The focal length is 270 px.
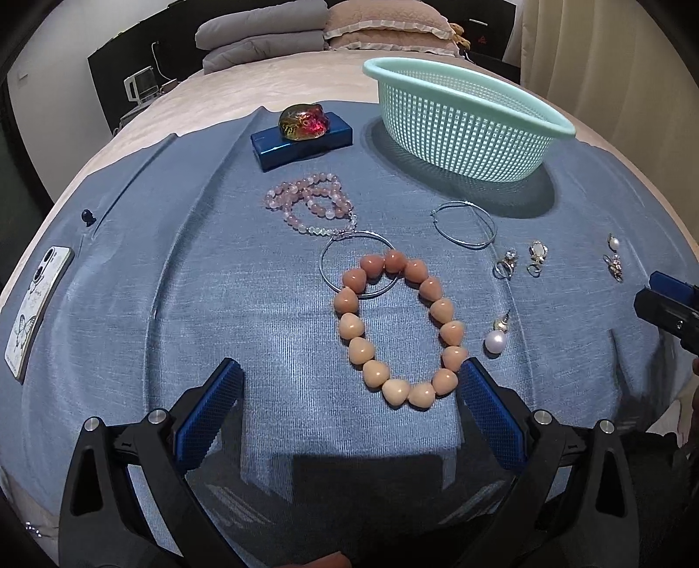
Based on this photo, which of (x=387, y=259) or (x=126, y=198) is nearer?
(x=387, y=259)

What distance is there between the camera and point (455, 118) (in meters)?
0.142

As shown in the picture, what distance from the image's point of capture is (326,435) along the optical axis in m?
0.100

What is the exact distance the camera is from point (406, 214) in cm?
17.0

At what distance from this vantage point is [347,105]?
0.940ft

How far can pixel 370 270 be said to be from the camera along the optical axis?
13.3cm

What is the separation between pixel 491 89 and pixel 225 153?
12.33 inches

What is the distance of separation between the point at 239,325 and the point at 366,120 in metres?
0.255

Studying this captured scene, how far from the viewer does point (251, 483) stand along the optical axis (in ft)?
0.284

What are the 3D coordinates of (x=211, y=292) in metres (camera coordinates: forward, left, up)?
(0.136, 0.076, -0.005)

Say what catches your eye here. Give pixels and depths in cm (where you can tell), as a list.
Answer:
- red-and-gold stone (304, 121): 19.4 cm
- pearl earring (496, 339): 11.5 cm
- thin metal hoop (356, 267)
- pink bead bracelet (310, 203)
- mint-green basket (463, 127): 14.6 cm
- blue cloth (153, 271): 14.5 cm

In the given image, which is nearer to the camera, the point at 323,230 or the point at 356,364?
the point at 356,364

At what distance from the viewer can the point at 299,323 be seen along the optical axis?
0.127m

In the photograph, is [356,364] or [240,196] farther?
[240,196]

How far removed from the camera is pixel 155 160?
0.827 feet

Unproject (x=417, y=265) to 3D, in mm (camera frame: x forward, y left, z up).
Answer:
(131, -35, 9)

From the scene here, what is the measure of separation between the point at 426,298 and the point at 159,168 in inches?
12.45

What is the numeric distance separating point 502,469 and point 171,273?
212mm
